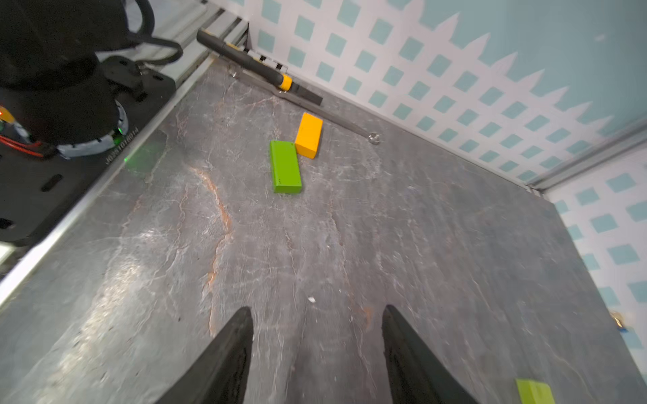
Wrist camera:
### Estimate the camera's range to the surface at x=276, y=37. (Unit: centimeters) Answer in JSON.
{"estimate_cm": 41.6}

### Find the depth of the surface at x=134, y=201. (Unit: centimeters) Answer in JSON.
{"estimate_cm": 19.9}

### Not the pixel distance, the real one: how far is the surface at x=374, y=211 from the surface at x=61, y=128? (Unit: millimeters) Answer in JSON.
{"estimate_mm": 301}

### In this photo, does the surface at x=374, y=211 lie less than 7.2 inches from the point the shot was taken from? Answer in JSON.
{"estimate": false}

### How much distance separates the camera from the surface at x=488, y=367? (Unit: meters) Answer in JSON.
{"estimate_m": 0.243}

